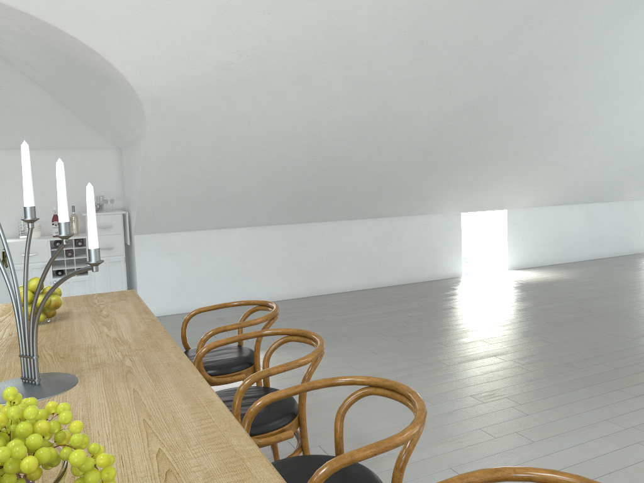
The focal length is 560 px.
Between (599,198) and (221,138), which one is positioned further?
(599,198)

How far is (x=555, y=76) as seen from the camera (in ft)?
18.7

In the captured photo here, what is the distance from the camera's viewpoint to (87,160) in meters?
6.38

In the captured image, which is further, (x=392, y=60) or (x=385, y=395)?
(x=392, y=60)

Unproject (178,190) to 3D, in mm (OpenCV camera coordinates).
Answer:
(-1420, -341, 5509)

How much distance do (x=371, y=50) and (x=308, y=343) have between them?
298cm

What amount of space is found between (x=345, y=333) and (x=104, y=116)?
3.12 m

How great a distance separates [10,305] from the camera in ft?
9.73

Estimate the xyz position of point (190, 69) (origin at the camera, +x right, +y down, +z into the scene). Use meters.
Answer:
(-1.01, -1.19, 4.27)

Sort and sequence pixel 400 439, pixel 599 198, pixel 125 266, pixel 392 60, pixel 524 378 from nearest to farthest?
pixel 400 439 → pixel 524 378 → pixel 392 60 → pixel 125 266 → pixel 599 198

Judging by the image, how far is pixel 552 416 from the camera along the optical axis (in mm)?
3211

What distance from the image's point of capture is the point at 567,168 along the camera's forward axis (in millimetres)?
7596

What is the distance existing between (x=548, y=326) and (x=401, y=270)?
2.54 metres

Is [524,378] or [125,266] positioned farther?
[125,266]

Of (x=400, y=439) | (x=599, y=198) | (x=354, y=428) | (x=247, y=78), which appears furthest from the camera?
(x=599, y=198)

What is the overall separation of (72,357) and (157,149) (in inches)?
126

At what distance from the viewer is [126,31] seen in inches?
151

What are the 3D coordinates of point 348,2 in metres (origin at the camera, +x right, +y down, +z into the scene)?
(0.20, -1.66, 4.17)

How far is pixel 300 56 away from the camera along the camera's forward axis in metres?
4.48

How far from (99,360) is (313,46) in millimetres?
3197

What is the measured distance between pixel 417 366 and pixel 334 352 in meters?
0.74

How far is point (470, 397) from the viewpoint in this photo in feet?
11.6

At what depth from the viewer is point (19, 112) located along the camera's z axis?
5.73 meters
